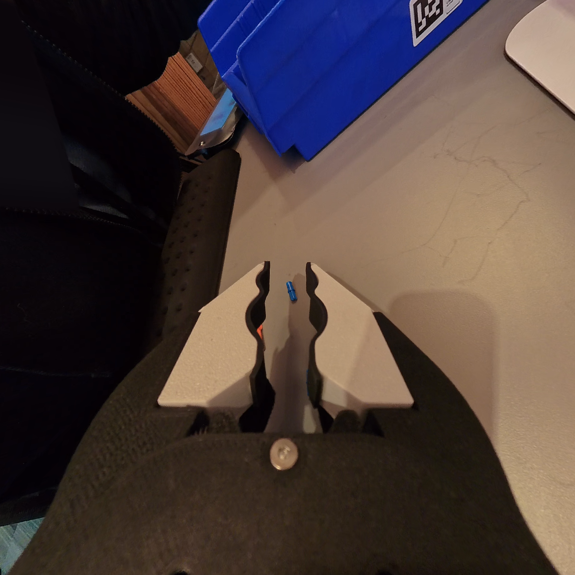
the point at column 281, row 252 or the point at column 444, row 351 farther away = point at column 281, row 252
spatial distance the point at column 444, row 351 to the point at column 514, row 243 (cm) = 6.6
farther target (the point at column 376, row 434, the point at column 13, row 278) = point at column 13, row 278
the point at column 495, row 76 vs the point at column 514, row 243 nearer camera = point at column 514, row 243
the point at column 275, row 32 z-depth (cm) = 15.1
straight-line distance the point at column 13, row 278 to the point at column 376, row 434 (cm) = 23.9
